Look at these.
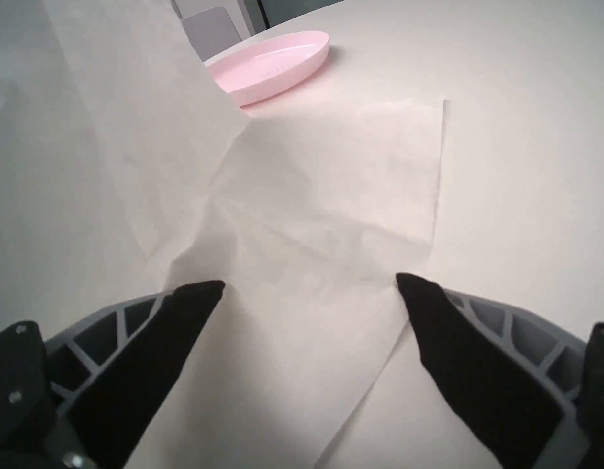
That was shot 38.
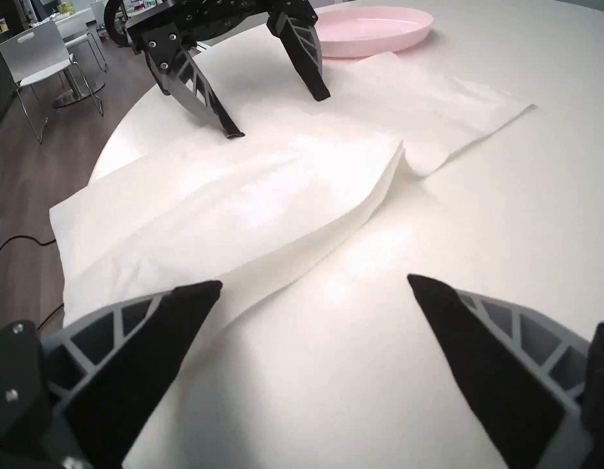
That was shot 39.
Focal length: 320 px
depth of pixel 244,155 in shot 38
Roughly 22.2 centimeters.
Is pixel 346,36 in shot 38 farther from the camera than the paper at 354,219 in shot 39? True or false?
True.
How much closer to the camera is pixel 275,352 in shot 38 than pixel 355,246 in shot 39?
2.3 centimeters.
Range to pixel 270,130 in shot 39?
Roughly 22.8 centimeters.
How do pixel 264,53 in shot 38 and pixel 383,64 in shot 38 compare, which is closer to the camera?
Pixel 383,64 in shot 38.
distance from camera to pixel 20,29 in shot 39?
Roughly 349.6 centimeters.
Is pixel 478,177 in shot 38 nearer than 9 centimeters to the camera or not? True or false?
False.
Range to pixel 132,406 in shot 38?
Roughly 7.0 centimeters.
